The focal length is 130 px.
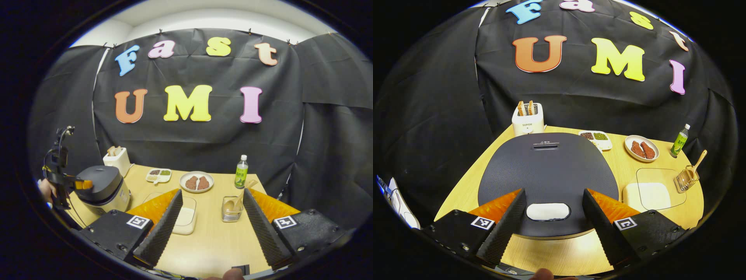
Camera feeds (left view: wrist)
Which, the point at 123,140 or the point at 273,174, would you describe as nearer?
the point at 273,174

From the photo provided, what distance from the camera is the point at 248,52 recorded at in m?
0.70

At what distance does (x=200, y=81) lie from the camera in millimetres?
852

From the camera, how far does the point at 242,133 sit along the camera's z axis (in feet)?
2.80

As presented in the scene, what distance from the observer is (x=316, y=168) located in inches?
19.41

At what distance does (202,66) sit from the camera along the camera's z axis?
81.7cm

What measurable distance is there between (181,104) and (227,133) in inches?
16.63

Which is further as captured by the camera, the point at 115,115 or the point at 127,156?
the point at 115,115

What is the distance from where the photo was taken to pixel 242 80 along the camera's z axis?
2.572ft

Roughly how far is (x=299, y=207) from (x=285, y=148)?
611mm

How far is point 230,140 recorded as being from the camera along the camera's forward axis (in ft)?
2.89

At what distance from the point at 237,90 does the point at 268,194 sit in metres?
1.09

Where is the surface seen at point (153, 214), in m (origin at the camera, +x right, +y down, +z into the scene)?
(-0.032, 0.071, 0.086)

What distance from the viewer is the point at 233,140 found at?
2.889 ft

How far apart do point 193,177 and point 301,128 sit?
94.4 centimetres

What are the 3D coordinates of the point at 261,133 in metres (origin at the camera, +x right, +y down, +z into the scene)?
(0.553, -0.065, 0.810)

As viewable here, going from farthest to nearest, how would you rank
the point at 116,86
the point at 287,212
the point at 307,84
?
1. the point at 116,86
2. the point at 307,84
3. the point at 287,212

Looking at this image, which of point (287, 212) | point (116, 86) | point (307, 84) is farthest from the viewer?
point (116, 86)

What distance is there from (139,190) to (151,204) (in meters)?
0.63

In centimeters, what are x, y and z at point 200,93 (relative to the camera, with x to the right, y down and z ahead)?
(8.8, -39.4, 87.4)

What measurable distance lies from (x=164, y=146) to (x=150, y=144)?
12.5 centimetres

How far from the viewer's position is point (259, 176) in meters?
0.86

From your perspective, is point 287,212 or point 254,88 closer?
point 287,212
